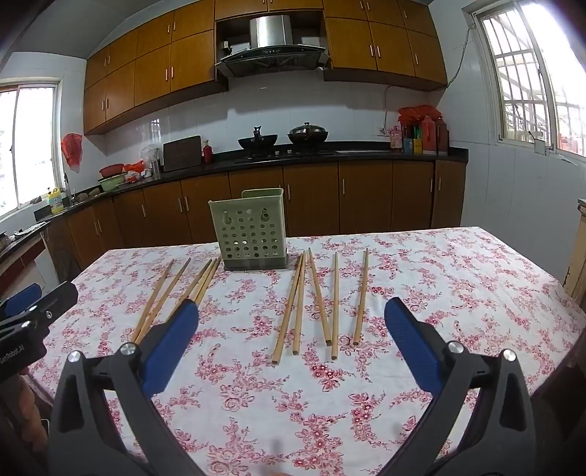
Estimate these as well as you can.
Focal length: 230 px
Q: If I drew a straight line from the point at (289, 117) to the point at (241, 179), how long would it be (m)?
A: about 0.84 metres
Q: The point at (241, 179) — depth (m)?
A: about 1.50 metres
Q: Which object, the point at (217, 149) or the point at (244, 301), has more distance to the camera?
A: the point at (217, 149)
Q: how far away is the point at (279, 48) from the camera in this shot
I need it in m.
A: about 1.21 metres
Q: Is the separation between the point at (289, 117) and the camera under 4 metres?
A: yes
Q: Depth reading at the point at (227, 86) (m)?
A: about 1.67 metres
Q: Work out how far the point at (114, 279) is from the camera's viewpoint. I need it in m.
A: about 0.41 metres
